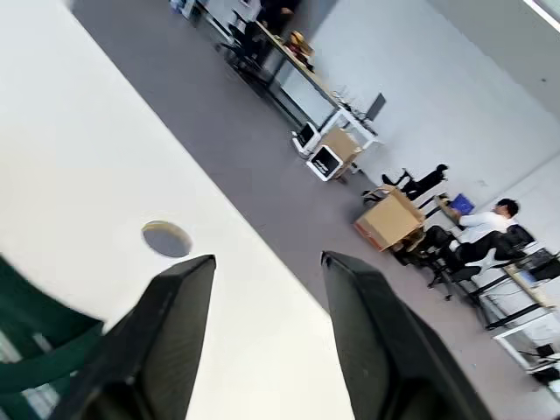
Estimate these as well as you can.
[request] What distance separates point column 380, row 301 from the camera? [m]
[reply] 0.065 m
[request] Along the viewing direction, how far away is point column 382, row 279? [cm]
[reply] 7.3 cm
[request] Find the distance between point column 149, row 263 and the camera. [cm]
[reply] 27.2 cm
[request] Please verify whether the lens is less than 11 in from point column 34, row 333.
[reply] yes
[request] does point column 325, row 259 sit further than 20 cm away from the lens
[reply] no
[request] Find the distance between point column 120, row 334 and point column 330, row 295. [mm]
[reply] 63 mm
